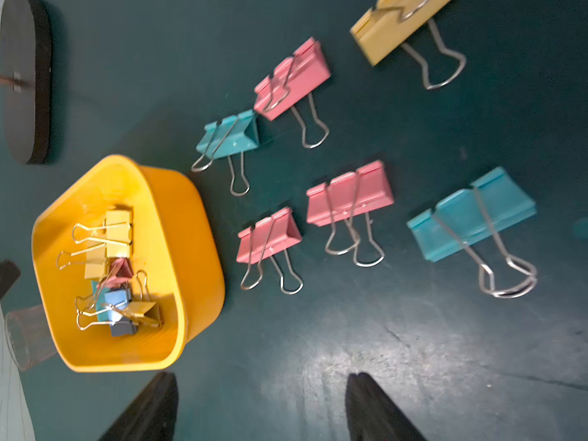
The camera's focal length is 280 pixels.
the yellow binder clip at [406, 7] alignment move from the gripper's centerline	right by 8.2cm, then up by 12.1cm
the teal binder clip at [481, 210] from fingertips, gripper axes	right by 11.3cm, then up by 3.3cm, then forward by 6.9cm
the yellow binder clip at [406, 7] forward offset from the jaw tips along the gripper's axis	12.7cm
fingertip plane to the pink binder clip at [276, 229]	12.7cm
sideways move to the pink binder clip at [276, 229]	right by 1.5cm
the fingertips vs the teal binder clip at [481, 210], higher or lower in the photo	lower
